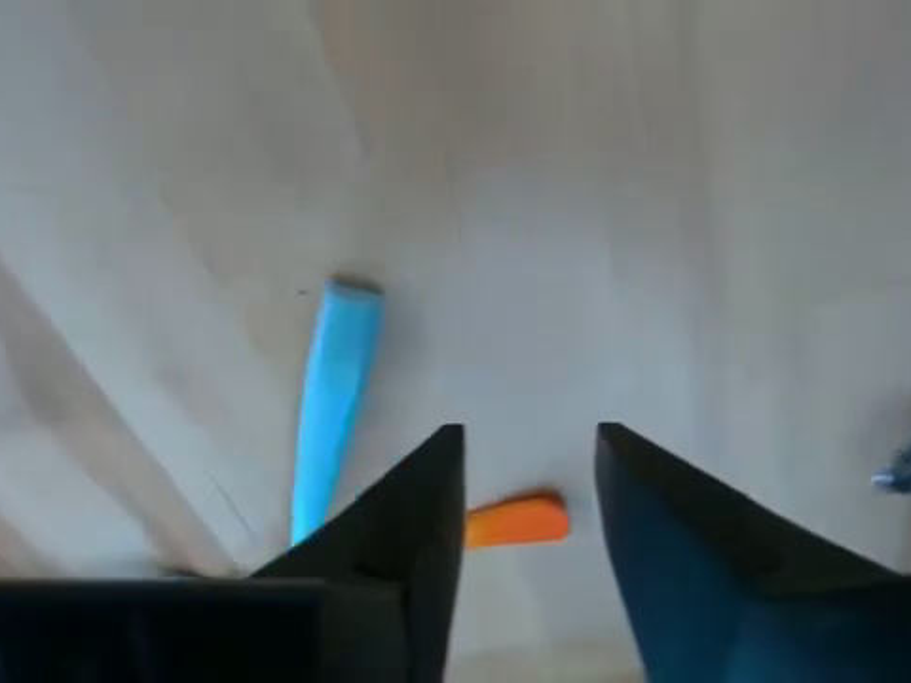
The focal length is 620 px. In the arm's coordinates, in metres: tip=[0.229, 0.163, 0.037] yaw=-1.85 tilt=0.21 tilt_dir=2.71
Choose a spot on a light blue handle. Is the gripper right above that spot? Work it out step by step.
Light blue handle: pixel (331, 410)
Spot straight below the gripper: (529, 333)
Offset right in the picture ≈ -0.048 m
Offset up in the picture ≈ -0.020 m
Picture right, in the arm's axes = (cos(yaw), sin(yaw)) = (cos(-1.85), sin(-1.85)) = (-0.276, -0.961)
Picture up, in the arm's axes = (-sin(yaw), cos(yaw)) = (0.961, -0.276)
Move = offset right × picture right + offset up × picture up = -0.048 × (-0.276, -0.961) + (-0.020) × (0.961, -0.276) = (-0.006, 0.052) m
Target = tip + move = (0.229, 0.163) + (-0.006, 0.052) = (0.223, 0.215) m
Distance to move = √((-0.006)² + 0.052²) = 0.052 m
Lined up (within 0.02 m)? 0.052 ≥ 0.02, so no
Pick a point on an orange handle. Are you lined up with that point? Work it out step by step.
Orange handle: pixel (515, 520)
Spot straight below the gripper: (529, 333)
Offset right in the picture ≈ -0.002 m
Offset up in the picture ≈ -0.063 m
Picture right, in the arm's axes = (cos(yaw), sin(yaw)) = (cos(-1.85), sin(-1.85)) = (-0.276, -0.961)
Picture up, in the arm's axes = (-sin(yaw), cos(yaw)) = (0.961, -0.276)
Move = offset right × picture right + offset up × picture up = -0.002 × (-0.276, -0.961) + (-0.063) × (0.961, -0.276) = (-0.060, 0.019) m
Target = tip + move = (0.229, 0.163) + (-0.060, 0.019) = (0.169, 0.182) m
Distance to move = √((-0.060)² + 0.019²) = 0.063 m
Lined up (within 0.02 m)? 0.063 ≥ 0.02, so no
